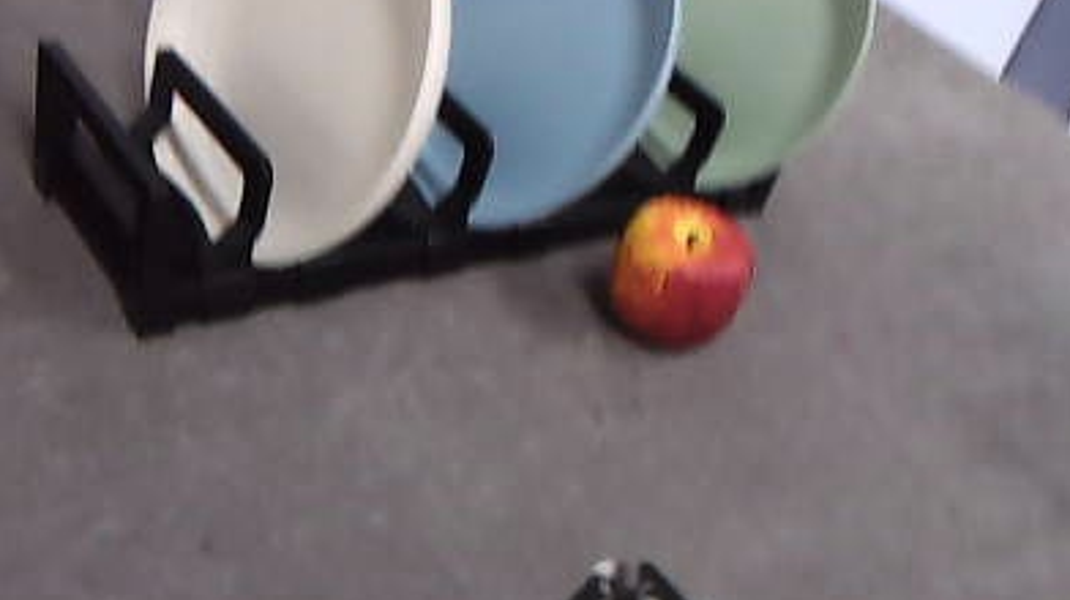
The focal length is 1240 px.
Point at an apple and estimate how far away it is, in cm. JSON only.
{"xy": [681, 271], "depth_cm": 60.2}
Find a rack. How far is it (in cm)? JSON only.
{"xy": [173, 274], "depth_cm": 53.6}
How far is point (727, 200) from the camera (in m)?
0.754
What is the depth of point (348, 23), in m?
0.569
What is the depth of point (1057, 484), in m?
0.652
